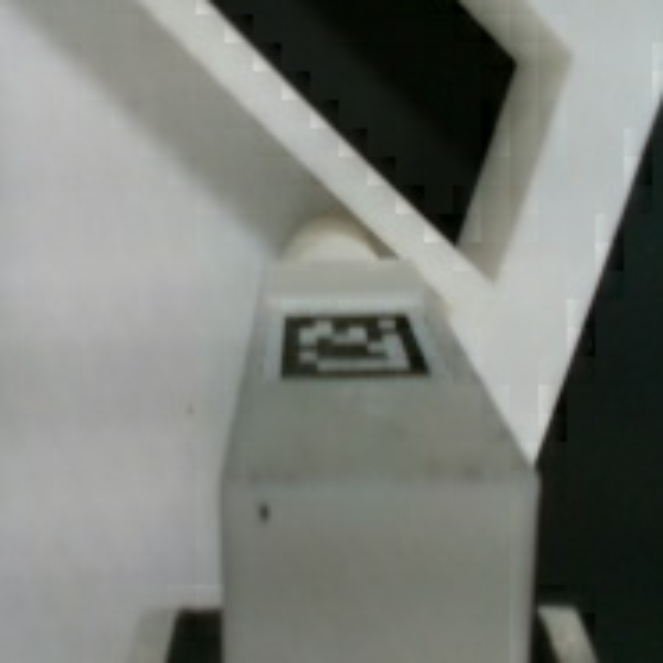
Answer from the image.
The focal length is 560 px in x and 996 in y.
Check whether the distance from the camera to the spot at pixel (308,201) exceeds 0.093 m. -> Yes.
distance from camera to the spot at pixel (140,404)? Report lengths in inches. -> Approx. 5.8 in.
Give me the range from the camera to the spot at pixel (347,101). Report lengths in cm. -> Approx. 14.4 cm.
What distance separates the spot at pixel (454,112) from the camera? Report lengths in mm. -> Approx. 147 mm.
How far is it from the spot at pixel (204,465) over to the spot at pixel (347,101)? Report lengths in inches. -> Approx. 2.6 in.
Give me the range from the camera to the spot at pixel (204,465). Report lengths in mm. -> Approx. 151 mm.
